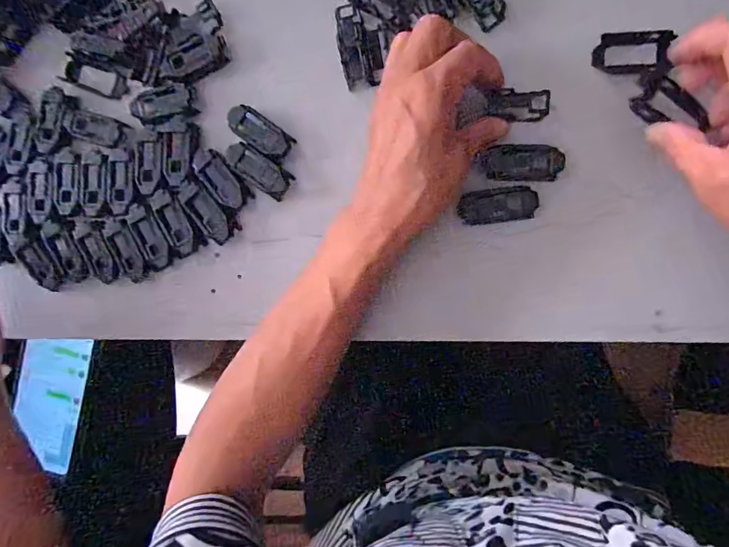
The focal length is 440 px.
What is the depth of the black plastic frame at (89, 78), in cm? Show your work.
Opposite edges: (64, 65), (129, 91)
True size ≈ 5.3 cm
Apparent size = sqrt((129 - 64)^2 + (91 - 65)^2) = 70 px
Depth = focal length * true size / apparent size = 440 * 5.3 / 70 = 33.3 cm
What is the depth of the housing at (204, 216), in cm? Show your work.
Opposite edges: (182, 183), (227, 240)
True size ≈ 5.3 cm
Apparent size = sqrt((227 - 182)^2 + (240 - 183)^2) = 73 px
Depth = focal length * true size / apparent size = 440 * 5.3 / 73 = 31.9 cm
